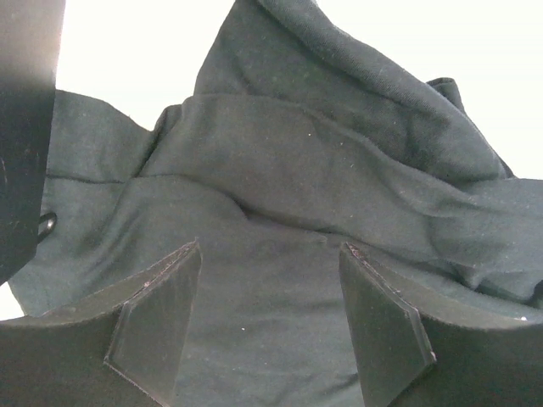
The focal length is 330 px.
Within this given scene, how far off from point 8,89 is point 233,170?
0.104 metres

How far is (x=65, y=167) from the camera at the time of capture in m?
0.193

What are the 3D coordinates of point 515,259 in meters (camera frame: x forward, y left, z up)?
(0.166, -0.122, -0.026)

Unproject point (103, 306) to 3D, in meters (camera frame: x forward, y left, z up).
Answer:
(0.078, 0.039, -0.023)

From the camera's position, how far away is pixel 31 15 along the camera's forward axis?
125 millimetres

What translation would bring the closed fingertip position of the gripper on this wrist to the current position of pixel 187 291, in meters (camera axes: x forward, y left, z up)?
(-0.019, 0.031, -0.014)

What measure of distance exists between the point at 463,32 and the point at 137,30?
0.544 feet

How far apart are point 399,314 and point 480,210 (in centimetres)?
10.5

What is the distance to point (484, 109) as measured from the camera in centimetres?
18.4

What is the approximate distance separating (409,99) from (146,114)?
13.5cm

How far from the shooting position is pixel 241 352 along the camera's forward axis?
0.786 feet

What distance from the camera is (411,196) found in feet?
0.558

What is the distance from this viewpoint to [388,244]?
0.204 metres

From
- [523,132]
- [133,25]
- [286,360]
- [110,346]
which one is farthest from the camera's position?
[286,360]

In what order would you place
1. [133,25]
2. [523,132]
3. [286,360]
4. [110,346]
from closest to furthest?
1. [110,346]
2. [133,25]
3. [523,132]
4. [286,360]

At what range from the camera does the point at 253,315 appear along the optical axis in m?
0.229

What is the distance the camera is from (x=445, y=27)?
167mm

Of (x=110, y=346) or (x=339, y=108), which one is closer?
(x=110, y=346)

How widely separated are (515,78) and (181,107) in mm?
180

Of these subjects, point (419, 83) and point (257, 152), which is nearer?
point (419, 83)

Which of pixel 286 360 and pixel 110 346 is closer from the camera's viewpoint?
pixel 110 346

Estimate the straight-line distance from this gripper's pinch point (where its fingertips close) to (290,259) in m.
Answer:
0.065

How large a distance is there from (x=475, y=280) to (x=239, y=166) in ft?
0.486

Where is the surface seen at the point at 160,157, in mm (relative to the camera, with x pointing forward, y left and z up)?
(180, 60, 27)

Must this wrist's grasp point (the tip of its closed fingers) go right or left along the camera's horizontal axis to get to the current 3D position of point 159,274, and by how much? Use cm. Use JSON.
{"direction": "left", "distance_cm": 3.3}

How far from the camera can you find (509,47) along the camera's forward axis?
0.561 ft

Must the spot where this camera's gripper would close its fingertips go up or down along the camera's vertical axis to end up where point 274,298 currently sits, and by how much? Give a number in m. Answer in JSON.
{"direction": "down", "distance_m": 0.042}
